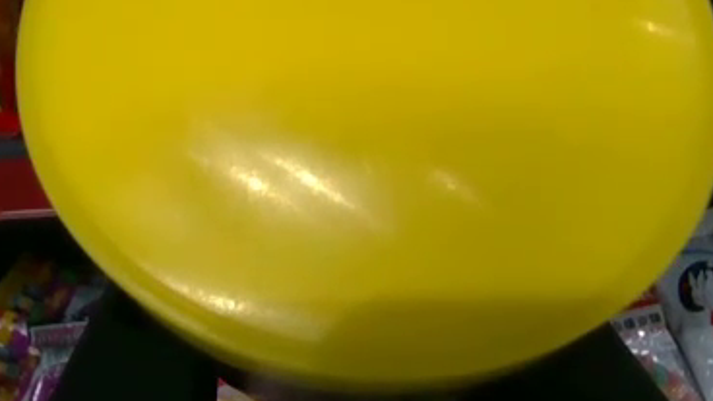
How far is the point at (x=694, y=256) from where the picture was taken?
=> The point at (x=694, y=256) lies at roughly 77.3 cm from the camera.
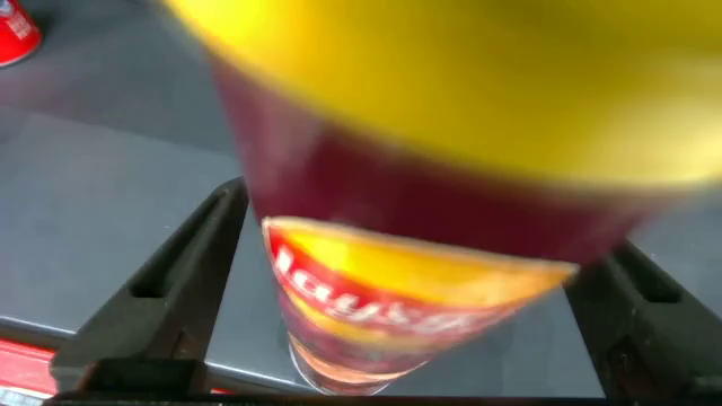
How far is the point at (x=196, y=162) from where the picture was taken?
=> The point at (x=196, y=162) lies at roughly 26.3 cm from the camera.
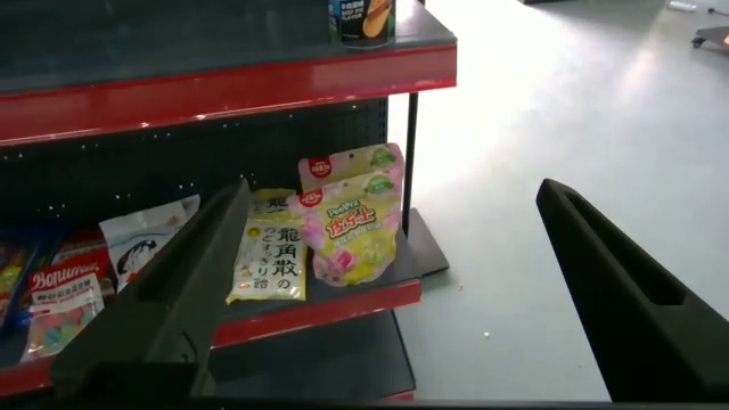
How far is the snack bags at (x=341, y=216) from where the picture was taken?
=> The snack bags at (x=341, y=216) lies at roughly 57.4 cm from the camera.
